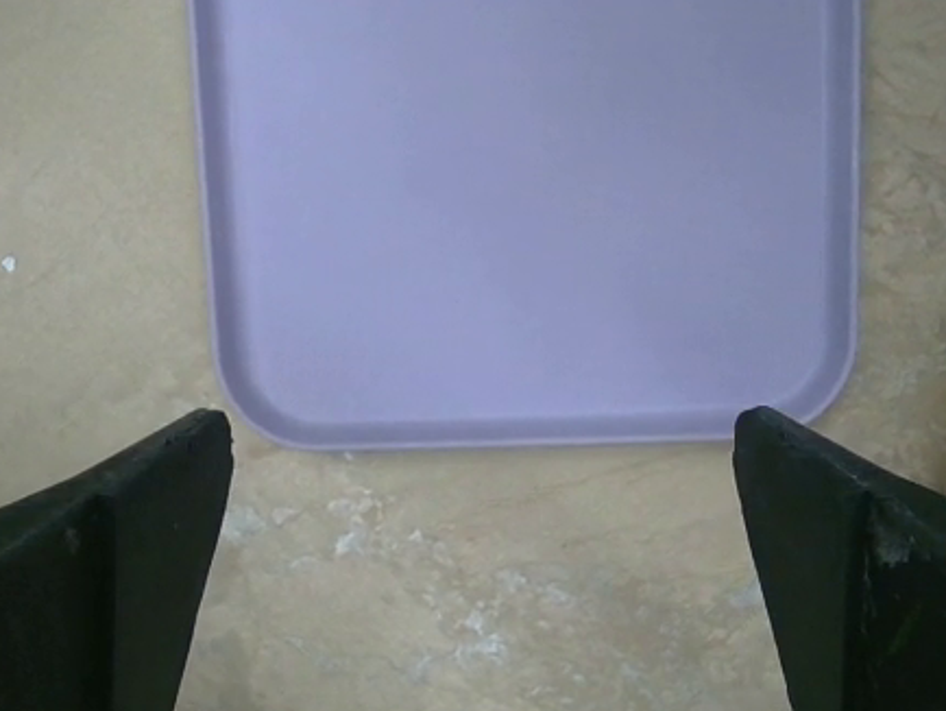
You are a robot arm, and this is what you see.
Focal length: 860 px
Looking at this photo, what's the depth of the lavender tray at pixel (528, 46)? Approximately 29.2 centimeters.
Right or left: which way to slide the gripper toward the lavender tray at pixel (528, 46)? For the lavender tray at pixel (528, 46), it's right.
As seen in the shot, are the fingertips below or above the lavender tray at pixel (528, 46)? The fingertips appear below the lavender tray at pixel (528, 46) in the shot.
